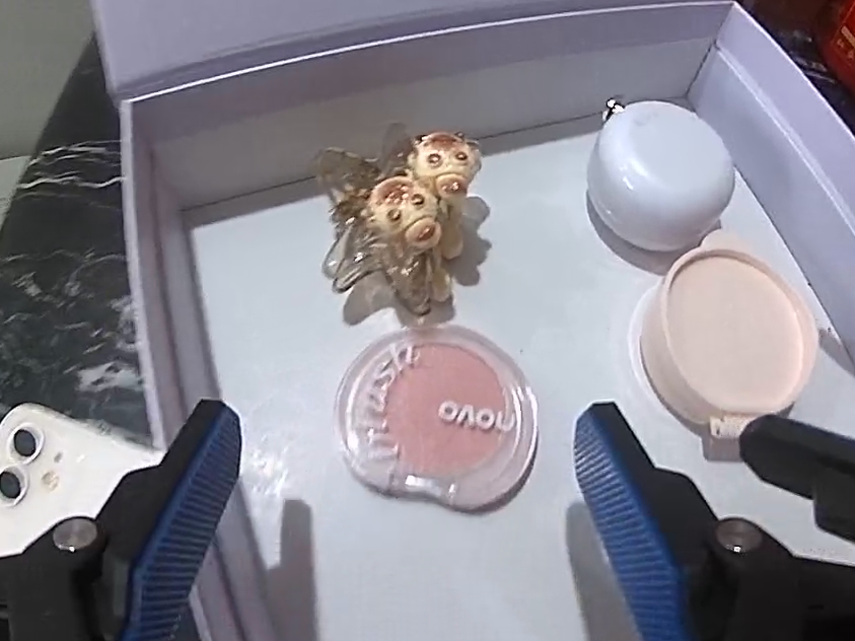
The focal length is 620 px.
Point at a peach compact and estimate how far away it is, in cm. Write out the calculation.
Position in the image: (432, 408)
Edges: (339, 391), (535, 436)
Size in the image = √((535 - 339)² + (436 - 391)²) = 201 px
Real size ≈ 5.7 cm
Depth = focal length × real size / size in the image = 620 × 5.7 / 201 = 17.6 cm
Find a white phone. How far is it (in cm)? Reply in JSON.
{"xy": [55, 468], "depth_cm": 15.1}
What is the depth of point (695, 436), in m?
0.173
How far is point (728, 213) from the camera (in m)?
0.218
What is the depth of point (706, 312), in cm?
17.4
